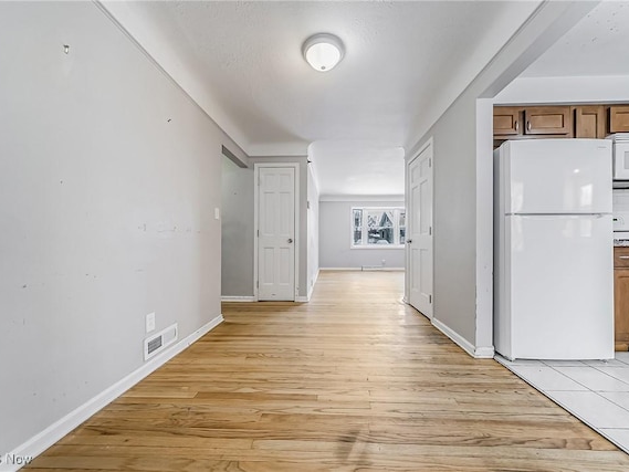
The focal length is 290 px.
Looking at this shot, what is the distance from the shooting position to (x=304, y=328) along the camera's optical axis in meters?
3.01

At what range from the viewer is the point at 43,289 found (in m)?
1.26

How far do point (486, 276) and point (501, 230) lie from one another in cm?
38

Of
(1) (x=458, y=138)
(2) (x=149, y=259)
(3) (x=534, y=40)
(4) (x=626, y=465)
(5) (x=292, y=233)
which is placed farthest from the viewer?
(5) (x=292, y=233)

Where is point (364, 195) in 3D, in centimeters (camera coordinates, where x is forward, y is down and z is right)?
(901, -130, 159)

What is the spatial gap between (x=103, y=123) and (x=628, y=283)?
384cm

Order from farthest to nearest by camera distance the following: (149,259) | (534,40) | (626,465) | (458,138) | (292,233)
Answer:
(292,233) > (458,138) > (149,259) > (534,40) > (626,465)

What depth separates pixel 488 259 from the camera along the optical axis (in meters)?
2.20

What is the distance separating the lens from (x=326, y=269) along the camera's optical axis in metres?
9.26

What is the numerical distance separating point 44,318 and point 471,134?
289 centimetres

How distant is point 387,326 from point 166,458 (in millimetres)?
2305

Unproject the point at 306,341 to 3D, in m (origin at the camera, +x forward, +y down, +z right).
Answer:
(2.63, 0.96, -0.07)

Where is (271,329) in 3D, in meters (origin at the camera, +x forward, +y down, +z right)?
(2.98, 0.97, -0.44)

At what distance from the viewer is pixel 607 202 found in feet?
6.65

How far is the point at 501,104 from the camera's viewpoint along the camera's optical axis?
248cm

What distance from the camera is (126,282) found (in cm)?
176

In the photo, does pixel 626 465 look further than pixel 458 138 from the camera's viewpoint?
No

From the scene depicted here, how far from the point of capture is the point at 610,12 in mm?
1720

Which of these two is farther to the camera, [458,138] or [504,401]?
[458,138]

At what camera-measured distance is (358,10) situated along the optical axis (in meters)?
1.75

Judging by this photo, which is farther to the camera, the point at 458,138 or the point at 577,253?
the point at 458,138

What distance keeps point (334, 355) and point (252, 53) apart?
2.43 m

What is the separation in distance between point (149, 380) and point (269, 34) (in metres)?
2.44
